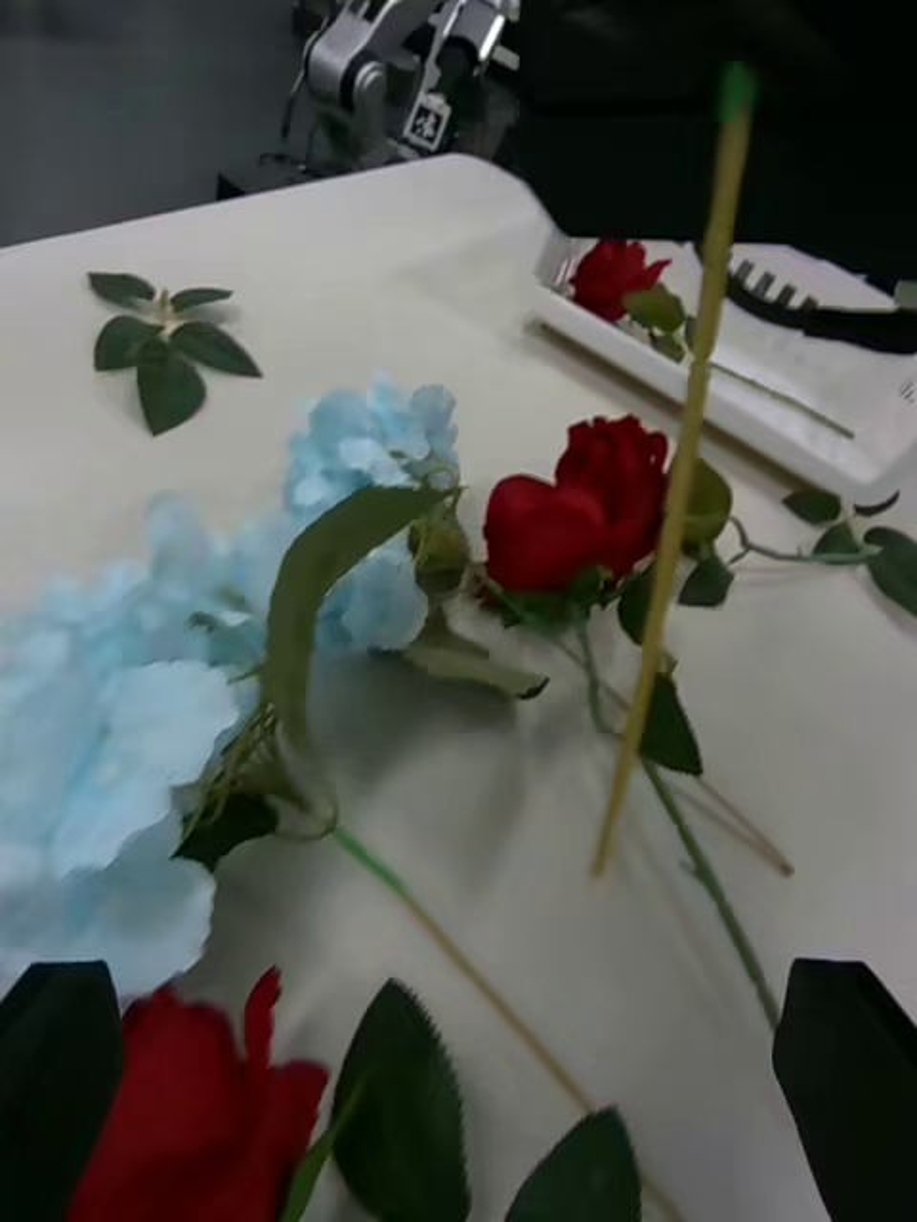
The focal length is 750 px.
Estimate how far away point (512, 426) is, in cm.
53.6
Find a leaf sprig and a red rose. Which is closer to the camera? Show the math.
Leaf sprig: at (167, 354), depth ~ 43.8 cm
Red rose: at (602, 281), depth ~ 66.0 cm
Compare the depths: 43.8 < 66.0
Closer to the camera: leaf sprig
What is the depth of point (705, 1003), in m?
0.289
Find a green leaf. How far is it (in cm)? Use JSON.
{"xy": [405, 1142], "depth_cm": 20.3}
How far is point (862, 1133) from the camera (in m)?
0.088
